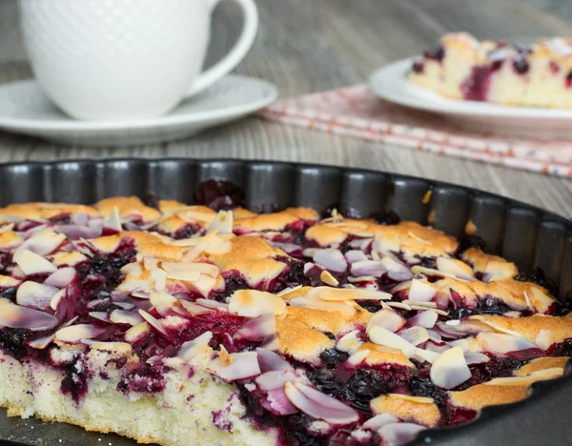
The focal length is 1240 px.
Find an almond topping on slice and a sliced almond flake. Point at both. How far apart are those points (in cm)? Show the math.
Almond topping on slice: at (78, 333), depth ≈ 36.9 cm
Sliced almond flake: at (513, 381), depth ≈ 34.1 cm
Gap in the image plane ≈ 12.5 cm
Depth gap = 36.9 - 34.1 = 2.8 cm
Total distance = √(gap in the image plane² + depth gap²) = √(12.5² + 2.8²) = 12.8 cm
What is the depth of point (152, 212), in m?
0.46
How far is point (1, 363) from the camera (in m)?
0.38
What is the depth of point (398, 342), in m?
0.36
